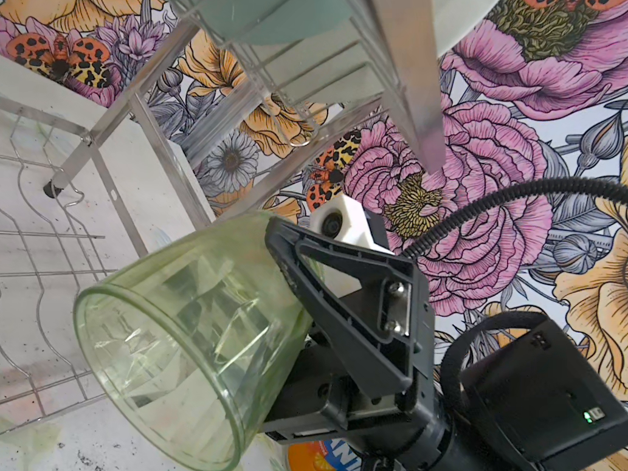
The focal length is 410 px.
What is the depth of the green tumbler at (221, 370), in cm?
16.0
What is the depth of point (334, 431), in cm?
21.0
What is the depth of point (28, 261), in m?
0.390
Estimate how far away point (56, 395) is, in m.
0.340
